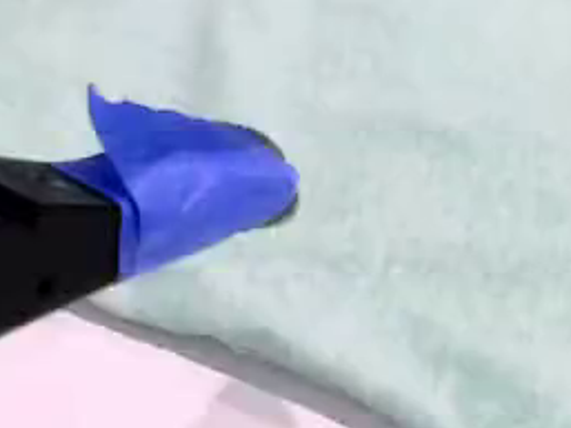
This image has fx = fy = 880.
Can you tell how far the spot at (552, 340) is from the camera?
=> 22.8cm
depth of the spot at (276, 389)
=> 24.1cm
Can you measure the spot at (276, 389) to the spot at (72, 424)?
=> 5.7cm
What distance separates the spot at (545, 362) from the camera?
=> 22.5cm
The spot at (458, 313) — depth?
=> 23.8cm
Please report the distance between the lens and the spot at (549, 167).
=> 26.5cm
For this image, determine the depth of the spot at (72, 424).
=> 24.3cm
